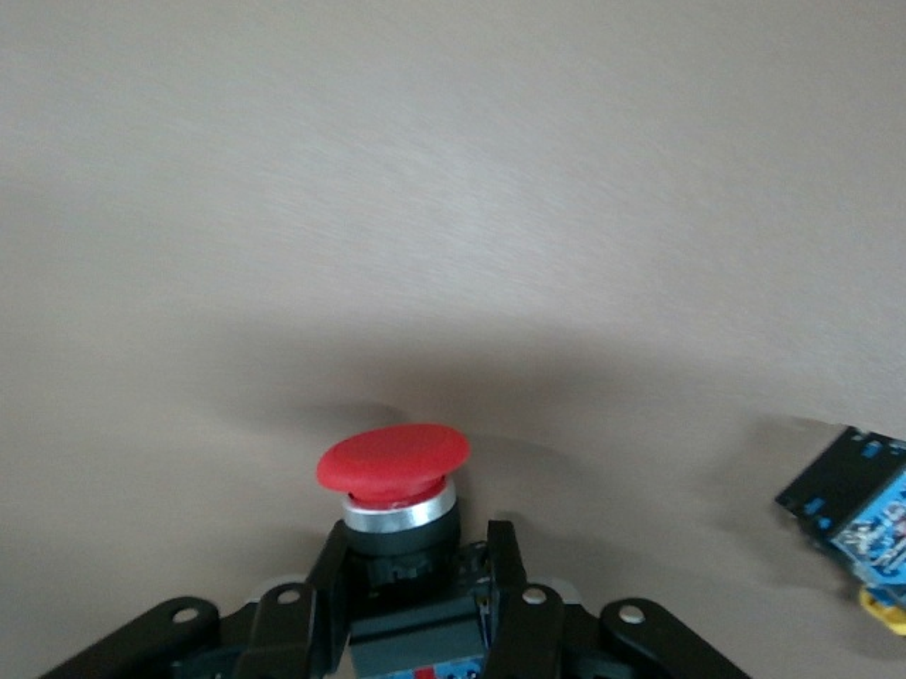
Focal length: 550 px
I'd like to know the width of the red-capped button seen at (x=398, y=466).
2.0 cm

Figure out the length of the red-capped button seen at (x=398, y=466).
3.7 cm

From the camera, how far is the red-capped button seen at (x=398, y=466)?
13.1 cm

